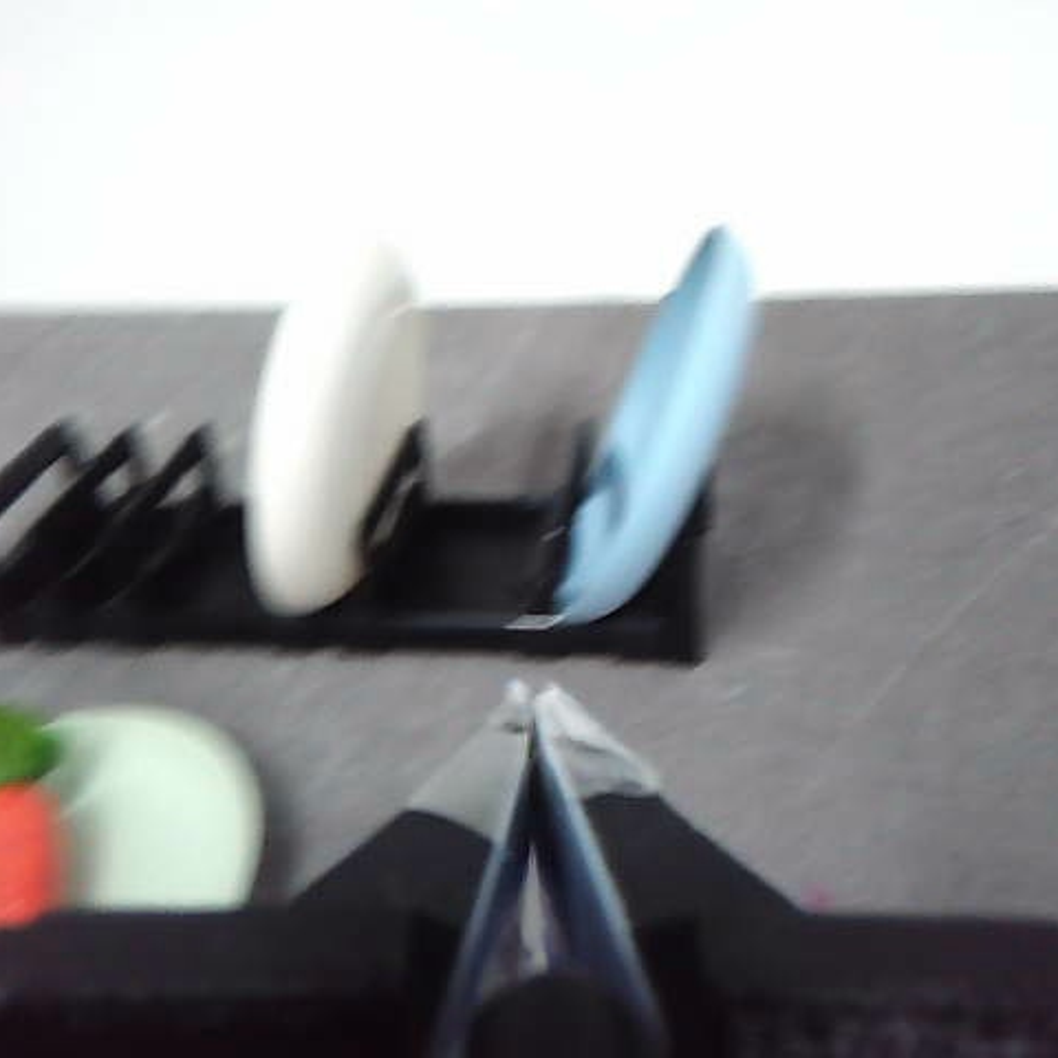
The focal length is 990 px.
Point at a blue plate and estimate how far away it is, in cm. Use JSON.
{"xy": [677, 402], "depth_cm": 38.8}
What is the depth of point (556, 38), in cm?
72.0
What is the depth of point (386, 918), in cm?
5.8
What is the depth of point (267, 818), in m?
0.45
